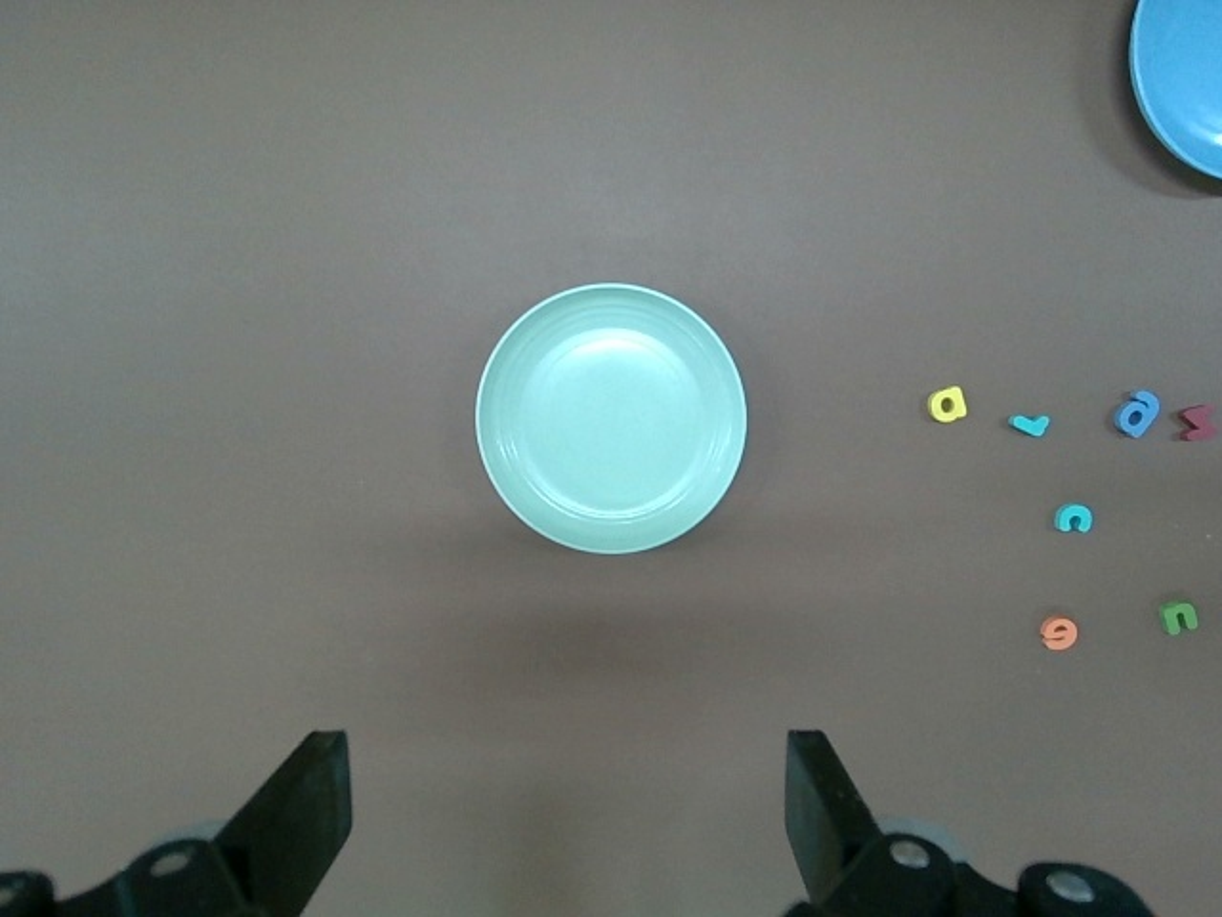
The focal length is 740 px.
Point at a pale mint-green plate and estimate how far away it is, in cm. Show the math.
Location: (608, 405)
Edges: (515, 322), (705, 513)
Apparent size = sqrt((705 - 515)^2 + (513 - 322)^2) = 269 px
True size: about 19.7 cm
Distance from the camera = focal length * true size / apparent size = 740 * 19.7 / 269 = 54.2 cm
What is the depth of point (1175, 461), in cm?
56.5
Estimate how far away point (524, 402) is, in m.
0.551
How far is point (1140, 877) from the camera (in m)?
0.616
